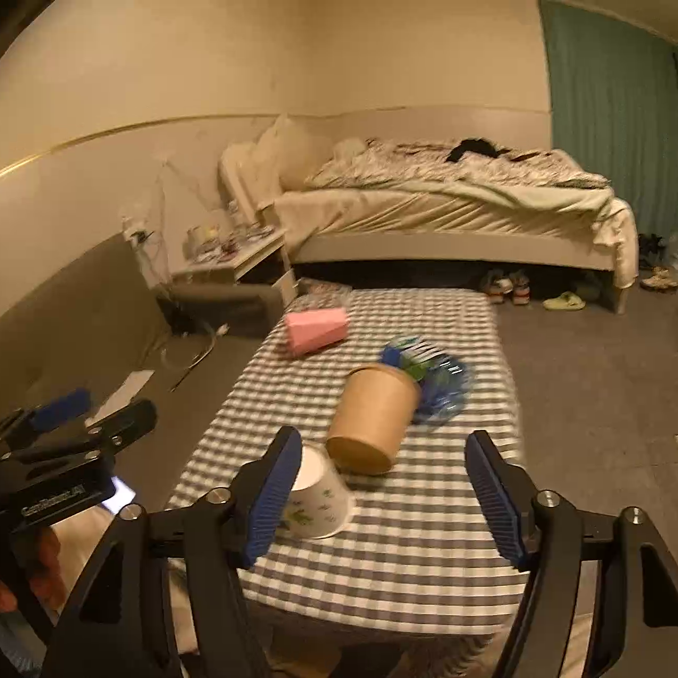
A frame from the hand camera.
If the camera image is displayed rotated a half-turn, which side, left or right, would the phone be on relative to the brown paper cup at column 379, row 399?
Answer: Right
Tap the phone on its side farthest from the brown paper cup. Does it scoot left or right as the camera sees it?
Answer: Right
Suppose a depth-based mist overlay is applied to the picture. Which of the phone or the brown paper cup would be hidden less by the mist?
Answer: The brown paper cup
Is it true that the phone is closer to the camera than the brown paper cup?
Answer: No
